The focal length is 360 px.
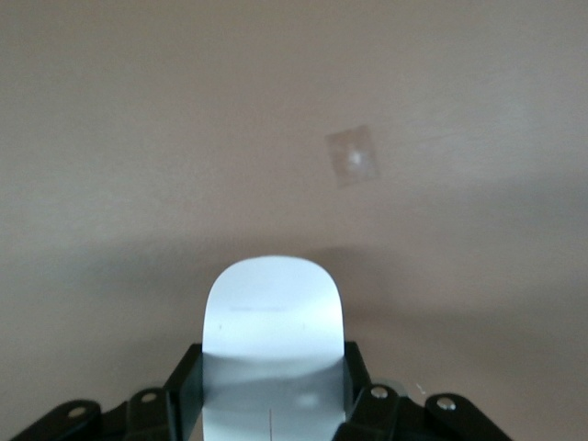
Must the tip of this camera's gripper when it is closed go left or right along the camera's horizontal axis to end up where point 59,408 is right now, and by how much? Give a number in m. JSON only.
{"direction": "left", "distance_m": 0.060}

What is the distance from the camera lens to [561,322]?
0.187 m

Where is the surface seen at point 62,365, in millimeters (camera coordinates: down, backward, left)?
(83, -209, 139)

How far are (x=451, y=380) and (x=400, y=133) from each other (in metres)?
0.137

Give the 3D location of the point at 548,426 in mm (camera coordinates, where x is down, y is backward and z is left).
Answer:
(109, -191, -136)

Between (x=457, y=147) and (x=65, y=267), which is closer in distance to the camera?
(x=457, y=147)

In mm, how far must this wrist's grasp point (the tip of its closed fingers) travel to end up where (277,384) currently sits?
30

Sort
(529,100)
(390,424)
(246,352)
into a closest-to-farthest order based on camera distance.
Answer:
(390,424), (246,352), (529,100)

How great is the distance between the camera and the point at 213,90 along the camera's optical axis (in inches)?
7.54

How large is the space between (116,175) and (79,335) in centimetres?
9.6

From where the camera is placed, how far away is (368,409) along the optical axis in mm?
104

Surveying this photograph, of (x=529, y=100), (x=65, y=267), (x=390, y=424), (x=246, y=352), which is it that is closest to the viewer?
(x=390, y=424)

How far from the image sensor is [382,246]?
0.191 metres

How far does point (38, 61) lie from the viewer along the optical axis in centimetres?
19.7

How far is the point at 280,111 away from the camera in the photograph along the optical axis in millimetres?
190

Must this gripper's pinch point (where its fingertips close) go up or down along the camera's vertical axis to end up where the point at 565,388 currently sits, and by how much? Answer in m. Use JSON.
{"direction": "down", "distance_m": 0.025}

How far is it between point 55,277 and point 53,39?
0.438 ft

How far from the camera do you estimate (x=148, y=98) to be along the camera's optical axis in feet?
0.638

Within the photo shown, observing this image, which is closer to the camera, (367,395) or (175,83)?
(367,395)

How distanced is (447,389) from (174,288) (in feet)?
0.530

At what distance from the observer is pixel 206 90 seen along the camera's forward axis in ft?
0.629

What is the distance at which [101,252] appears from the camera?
0.202 metres

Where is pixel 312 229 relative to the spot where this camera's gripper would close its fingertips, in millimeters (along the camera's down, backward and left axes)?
(-60, -29, -19)

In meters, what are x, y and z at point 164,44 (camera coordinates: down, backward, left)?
(-0.098, -0.192, 0.072)

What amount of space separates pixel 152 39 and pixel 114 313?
0.508ft

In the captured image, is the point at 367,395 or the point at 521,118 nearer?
the point at 367,395

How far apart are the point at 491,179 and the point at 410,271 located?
0.209 feet
